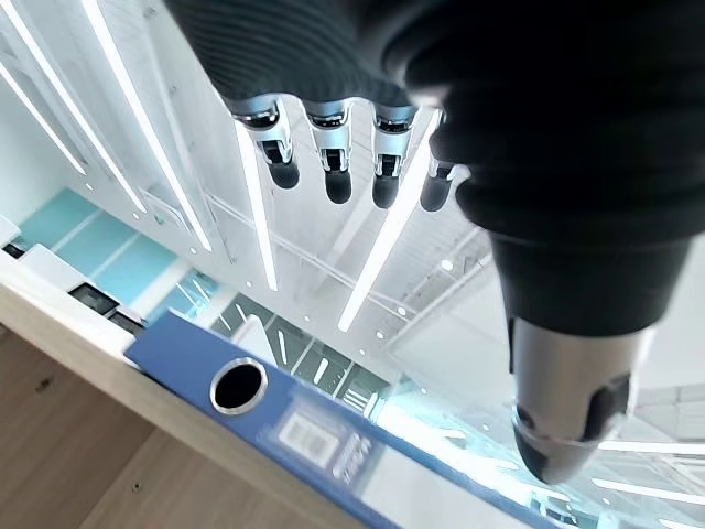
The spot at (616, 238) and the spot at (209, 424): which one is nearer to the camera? spot at (616, 238)
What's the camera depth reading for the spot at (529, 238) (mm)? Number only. 67
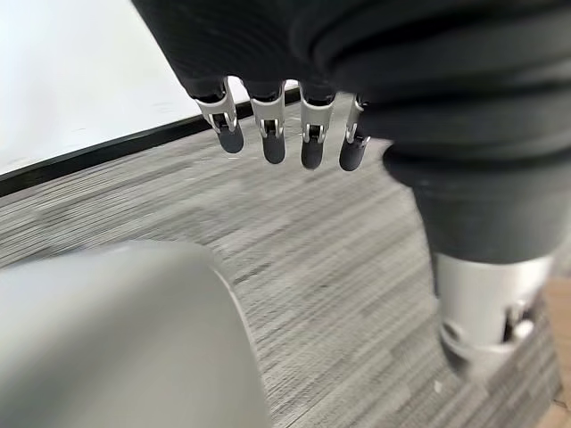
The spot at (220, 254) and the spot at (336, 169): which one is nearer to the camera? spot at (220, 254)
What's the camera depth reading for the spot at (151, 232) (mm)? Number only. 547
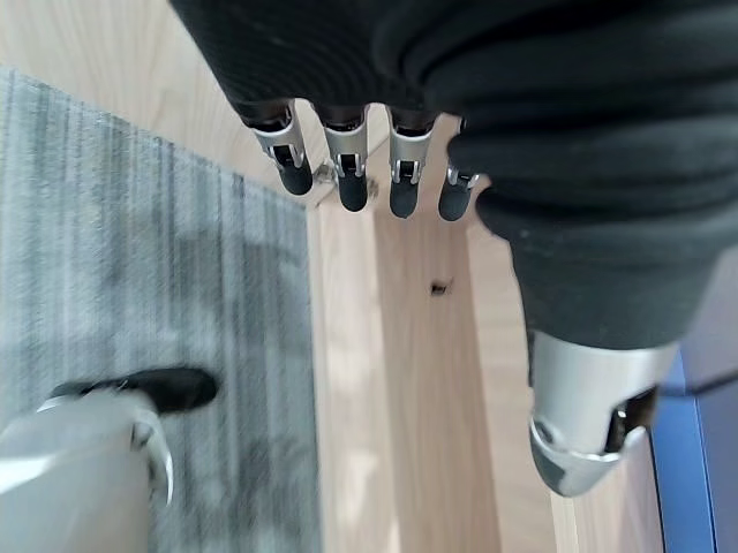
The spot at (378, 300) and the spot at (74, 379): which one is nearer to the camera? spot at (74, 379)
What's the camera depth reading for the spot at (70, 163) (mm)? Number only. 490
